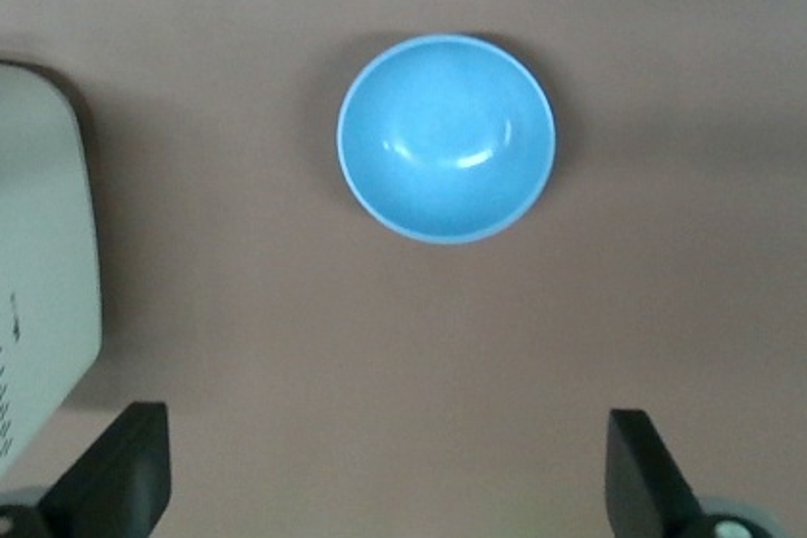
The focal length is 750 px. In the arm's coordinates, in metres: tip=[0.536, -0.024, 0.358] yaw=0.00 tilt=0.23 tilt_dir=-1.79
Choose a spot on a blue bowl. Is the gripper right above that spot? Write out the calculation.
Blue bowl: at (444, 125)
Spot straight below the gripper: (446, 99)
Error right in the image: about -0.002 m
Error up in the image: about -0.018 m
Image right, in the arm's axes = (cos(yaw), sin(yaw)) = (cos(0.00), sin(0.00)) = (1.000, 0.000)
Image up, in the arm's axes = (-sin(yaw), cos(yaw)) = (0.000, 1.000)
Move = error right * image right + error up * image up = -0.002 * (1.000, 0.000) + (-0.018) * (0.000, 1.000) = (-0.002, -0.018) m
Target = tip + move = (0.536, -0.024) + (-0.002, -0.018) = (0.534, -0.042) m
Length of the move = sqrt((-0.002)^2 + (-0.018)^2) = 0.018 m
Lined up (within 0.02 m)? 0.018 < 0.02, so yes
